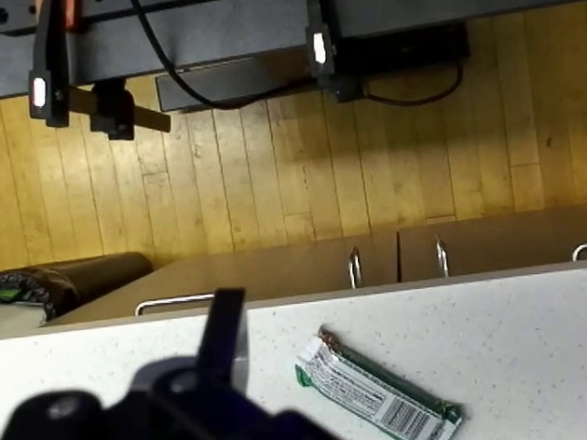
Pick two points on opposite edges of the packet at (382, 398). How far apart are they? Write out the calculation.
Real size: about 13.6 cm
Edge pixels: (302, 353), (453, 439)
Size in the image = sqrt((453 - 302)^2 + (439 - 353)^2) = 174 px
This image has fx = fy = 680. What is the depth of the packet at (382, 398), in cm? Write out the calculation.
Distance = focal length * real size / size in the image = 680 * 13.6 / 174 = 53.1 cm
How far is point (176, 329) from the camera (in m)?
0.57
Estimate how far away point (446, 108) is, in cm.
135.6
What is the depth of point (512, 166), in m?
1.35
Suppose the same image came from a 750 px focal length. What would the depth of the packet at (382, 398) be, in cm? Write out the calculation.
Distance = focal length * real size / size in the image = 750 * 13.6 / 174 = 58.6 cm
